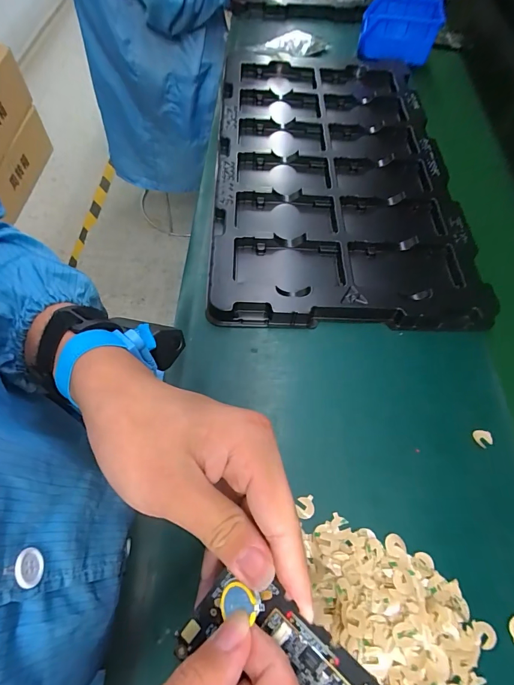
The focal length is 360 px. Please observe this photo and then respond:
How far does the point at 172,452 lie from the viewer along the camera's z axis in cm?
16.9

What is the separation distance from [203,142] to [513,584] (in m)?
1.16

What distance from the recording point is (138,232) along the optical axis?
1357mm

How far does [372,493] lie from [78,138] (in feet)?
7.17

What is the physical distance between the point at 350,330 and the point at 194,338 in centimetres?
17.6

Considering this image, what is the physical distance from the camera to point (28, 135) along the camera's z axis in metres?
1.35

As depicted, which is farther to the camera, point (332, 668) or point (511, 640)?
point (511, 640)

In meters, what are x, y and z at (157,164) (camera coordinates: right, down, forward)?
(-0.313, -0.557, 1.116)

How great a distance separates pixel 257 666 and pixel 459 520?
245 mm

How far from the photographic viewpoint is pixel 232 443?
0.17m

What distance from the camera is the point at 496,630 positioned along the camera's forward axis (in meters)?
0.28

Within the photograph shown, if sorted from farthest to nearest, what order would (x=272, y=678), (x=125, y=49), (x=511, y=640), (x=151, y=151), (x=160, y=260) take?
(x=160, y=260) → (x=151, y=151) → (x=125, y=49) → (x=511, y=640) → (x=272, y=678)

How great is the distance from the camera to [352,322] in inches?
16.30

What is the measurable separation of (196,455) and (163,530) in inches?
7.27

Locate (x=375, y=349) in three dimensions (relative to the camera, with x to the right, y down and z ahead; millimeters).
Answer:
(130, 8, 392)

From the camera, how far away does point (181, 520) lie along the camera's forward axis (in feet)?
0.56

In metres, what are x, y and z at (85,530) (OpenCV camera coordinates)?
(-0.121, 0.133, 0.251)

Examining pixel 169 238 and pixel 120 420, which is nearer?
pixel 120 420

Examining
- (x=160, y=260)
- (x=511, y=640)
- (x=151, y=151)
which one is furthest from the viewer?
(x=160, y=260)

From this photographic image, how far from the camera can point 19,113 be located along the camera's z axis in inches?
47.83

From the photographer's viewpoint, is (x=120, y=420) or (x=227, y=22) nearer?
(x=120, y=420)

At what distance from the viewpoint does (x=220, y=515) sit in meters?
0.17
